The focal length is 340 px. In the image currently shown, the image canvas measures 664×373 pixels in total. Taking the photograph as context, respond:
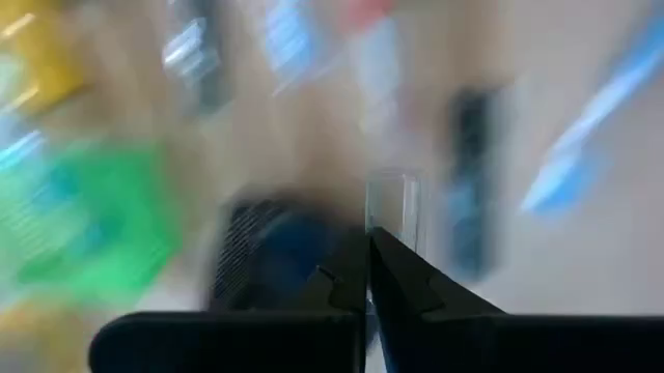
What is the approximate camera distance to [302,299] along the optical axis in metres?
0.063

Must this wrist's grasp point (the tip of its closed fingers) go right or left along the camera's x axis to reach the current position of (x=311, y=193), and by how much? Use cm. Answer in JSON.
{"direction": "left", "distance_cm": 2.6}

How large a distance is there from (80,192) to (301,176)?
209mm

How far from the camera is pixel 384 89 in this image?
0.201 meters

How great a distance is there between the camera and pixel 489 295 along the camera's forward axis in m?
0.229

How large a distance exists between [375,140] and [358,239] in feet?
0.426

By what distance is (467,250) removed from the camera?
22.2cm

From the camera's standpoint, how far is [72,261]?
0.319 meters

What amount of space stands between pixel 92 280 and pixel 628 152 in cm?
42.8

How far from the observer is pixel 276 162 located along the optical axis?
0.237 metres

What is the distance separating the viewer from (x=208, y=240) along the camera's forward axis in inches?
10.83

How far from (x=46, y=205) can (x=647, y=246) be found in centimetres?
46.4

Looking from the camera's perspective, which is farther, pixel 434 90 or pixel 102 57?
pixel 102 57

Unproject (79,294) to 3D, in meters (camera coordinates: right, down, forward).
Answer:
(-0.250, 0.104, 0.326)

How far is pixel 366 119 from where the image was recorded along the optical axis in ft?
0.690

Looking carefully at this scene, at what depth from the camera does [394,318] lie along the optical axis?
72 mm

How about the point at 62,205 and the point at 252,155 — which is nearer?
the point at 252,155

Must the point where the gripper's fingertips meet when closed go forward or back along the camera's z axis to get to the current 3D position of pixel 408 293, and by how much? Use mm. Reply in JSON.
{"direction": "back", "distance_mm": 44}

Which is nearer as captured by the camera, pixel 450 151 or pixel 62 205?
pixel 450 151

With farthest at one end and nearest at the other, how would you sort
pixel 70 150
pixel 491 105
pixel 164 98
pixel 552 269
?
pixel 70 150 → pixel 164 98 → pixel 552 269 → pixel 491 105

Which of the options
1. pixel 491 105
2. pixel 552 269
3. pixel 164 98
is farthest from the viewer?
pixel 164 98

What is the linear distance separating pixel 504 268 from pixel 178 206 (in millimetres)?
246

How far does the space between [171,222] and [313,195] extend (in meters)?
0.130

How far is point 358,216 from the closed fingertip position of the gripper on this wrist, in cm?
12.5

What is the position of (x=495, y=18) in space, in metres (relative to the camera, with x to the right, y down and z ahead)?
(0.085, -0.091, 0.176)

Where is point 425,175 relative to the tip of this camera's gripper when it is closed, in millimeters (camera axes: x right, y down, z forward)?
(48, -28, 103)

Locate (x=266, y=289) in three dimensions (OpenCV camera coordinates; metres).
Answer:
(-0.047, 0.070, 0.235)
